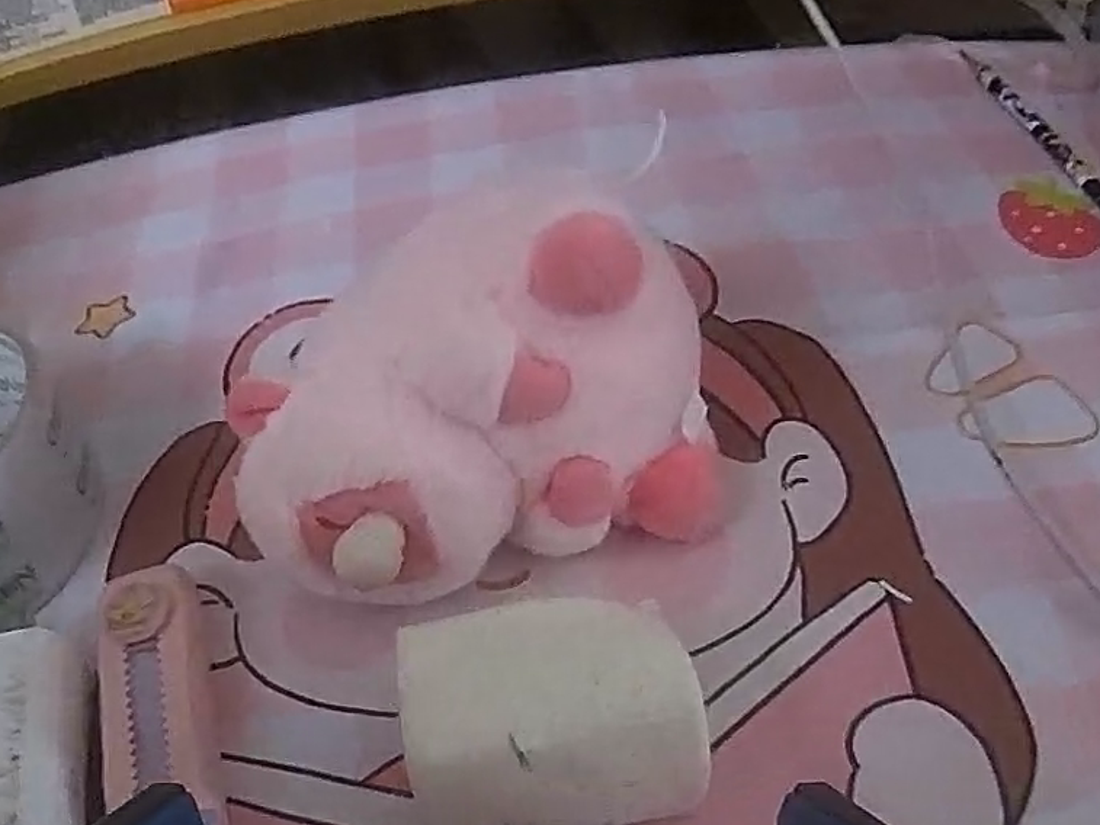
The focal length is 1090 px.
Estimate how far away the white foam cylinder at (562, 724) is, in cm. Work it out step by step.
Actual span ≈ 5.1 cm
Endpoints: (403, 746), (704, 706)
Span in pixels = √((704 - 403)² + (746 - 706)²) = 304 px
Distance = focal length × actual span / span in pixels = 1090 × 5.1 / 304 = 18.3 cm
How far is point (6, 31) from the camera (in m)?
0.377
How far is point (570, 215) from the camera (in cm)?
19.5
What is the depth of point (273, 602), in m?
0.251
